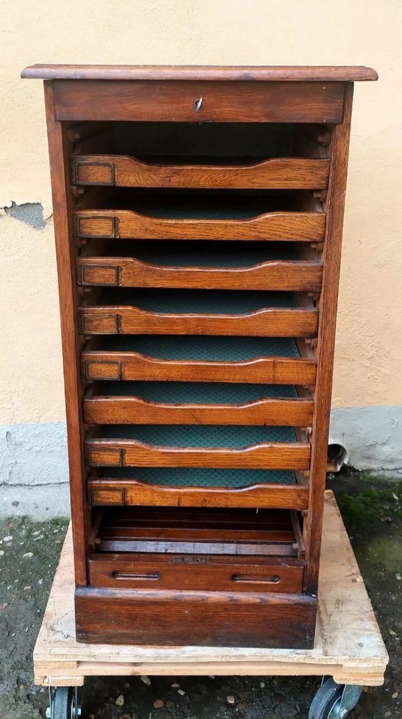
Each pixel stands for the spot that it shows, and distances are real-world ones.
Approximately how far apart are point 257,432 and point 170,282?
1.57 feet

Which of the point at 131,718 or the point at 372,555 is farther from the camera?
the point at 372,555

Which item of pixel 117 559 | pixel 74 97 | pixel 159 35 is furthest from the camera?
pixel 159 35

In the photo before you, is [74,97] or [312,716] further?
[312,716]

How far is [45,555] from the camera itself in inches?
96.5

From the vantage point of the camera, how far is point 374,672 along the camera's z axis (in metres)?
1.66

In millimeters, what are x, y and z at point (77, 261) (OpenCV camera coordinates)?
(-252, -201, 1430)

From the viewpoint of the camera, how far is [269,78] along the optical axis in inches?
49.3

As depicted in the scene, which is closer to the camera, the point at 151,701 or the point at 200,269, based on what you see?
the point at 200,269

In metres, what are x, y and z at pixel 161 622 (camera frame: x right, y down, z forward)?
(-0.09, 0.62, 1.66)

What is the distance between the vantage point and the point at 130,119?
1317mm

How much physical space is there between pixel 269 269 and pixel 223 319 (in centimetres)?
14

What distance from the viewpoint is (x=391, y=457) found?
2.75 metres

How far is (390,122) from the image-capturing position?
227 centimetres

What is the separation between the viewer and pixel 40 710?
1.89 metres

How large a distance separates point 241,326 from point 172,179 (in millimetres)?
336

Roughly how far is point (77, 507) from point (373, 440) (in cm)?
146

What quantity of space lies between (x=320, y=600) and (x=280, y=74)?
4.24ft

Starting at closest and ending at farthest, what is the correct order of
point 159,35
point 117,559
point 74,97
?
1. point 74,97
2. point 117,559
3. point 159,35

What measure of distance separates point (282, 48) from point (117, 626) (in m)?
1.73

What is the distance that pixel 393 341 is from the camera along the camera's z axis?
2545 mm

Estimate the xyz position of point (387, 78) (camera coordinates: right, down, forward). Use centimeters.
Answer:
(59, -89, 222)

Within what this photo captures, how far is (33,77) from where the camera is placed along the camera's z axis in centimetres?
125
